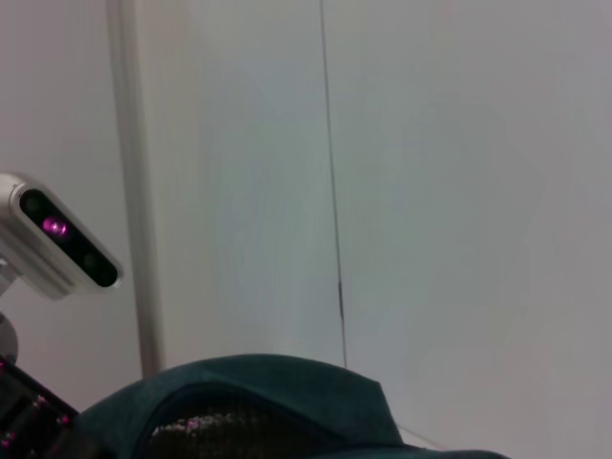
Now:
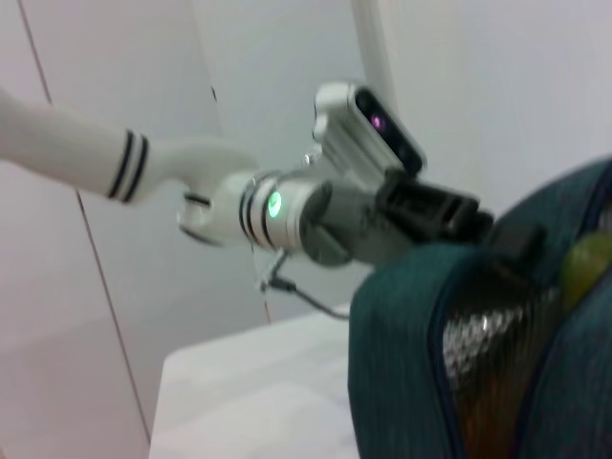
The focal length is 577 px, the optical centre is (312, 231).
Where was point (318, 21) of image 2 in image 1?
[75, 95]
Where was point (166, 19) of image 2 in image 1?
out of view
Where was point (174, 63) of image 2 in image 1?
out of view
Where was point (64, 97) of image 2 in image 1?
out of view
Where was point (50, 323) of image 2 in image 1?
out of view
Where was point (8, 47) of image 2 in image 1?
out of view
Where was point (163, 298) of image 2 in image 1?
out of view
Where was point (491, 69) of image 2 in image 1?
[224, 189]
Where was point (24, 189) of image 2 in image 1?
out of view
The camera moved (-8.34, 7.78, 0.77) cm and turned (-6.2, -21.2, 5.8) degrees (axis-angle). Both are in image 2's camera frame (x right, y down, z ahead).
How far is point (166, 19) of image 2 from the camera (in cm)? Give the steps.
Match in image 1: out of view, so can't triangulate
Depth by eye ~ 144.8 cm
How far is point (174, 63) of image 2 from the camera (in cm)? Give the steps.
Match in image 1: out of view, so can't triangulate
Depth by eye ~ 146.7 cm
